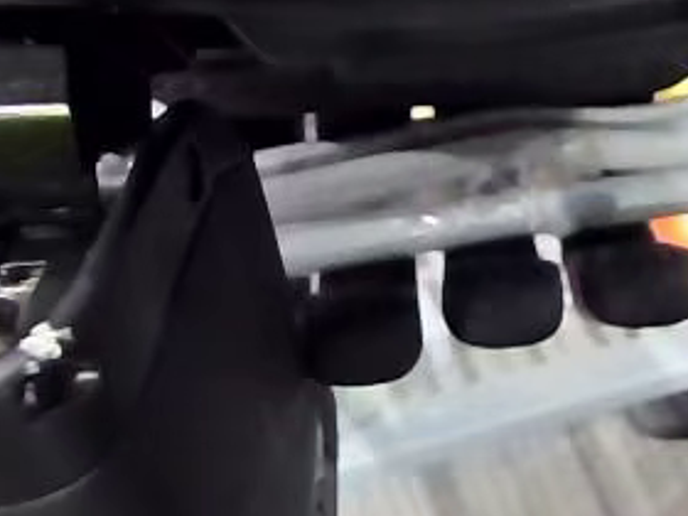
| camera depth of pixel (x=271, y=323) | 9 centimeters |
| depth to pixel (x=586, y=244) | 11 centimeters |
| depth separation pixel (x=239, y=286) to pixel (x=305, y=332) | 2 centimeters |
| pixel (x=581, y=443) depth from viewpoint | 58 centimeters |
